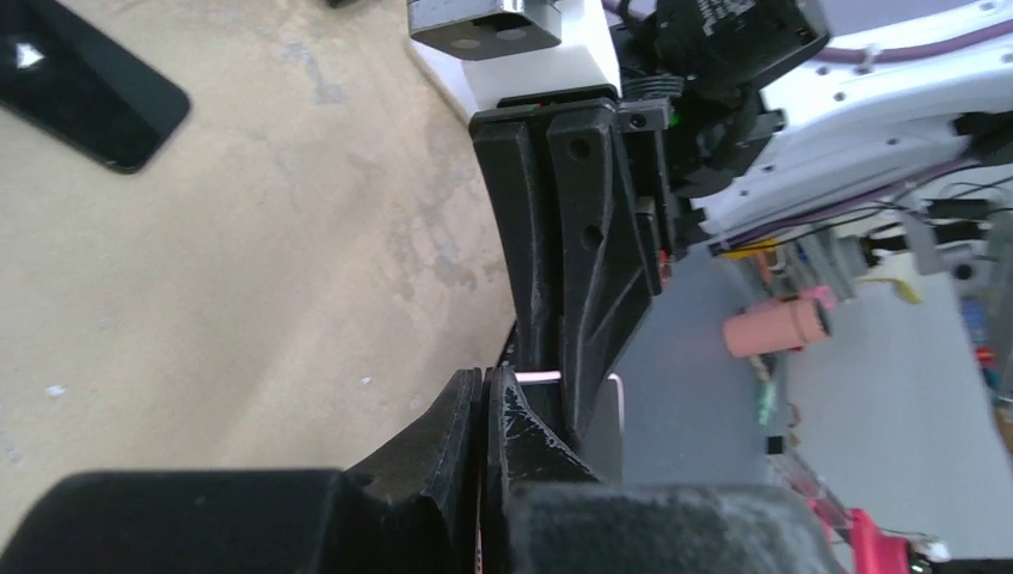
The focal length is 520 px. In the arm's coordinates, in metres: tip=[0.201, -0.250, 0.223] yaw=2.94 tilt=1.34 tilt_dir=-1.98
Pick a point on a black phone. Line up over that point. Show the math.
Black phone: at (79, 86)
Spot straight below the gripper: (247, 450)
Error right in the image ≈ -0.130 m
Error up in the image ≈ 0.181 m
Image right, in the arm's axes = (cos(yaw), sin(yaw)) = (cos(2.94), sin(2.94)) = (-0.980, 0.200)
Image up, in the arm's axes = (-sin(yaw), cos(yaw)) = (-0.200, -0.980)
Move = error right × image right + error up × image up = -0.130 × (-0.980, 0.200) + 0.181 × (-0.200, -0.980) = (0.091, -0.203) m
Target = tip + move = (0.201, -0.250) + (0.091, -0.203) = (0.292, -0.453) m
Distance to move = √(0.091² + (-0.203)²) = 0.222 m
Lined up to begin with (within 0.02 m)? 0.222 ≥ 0.02, so no
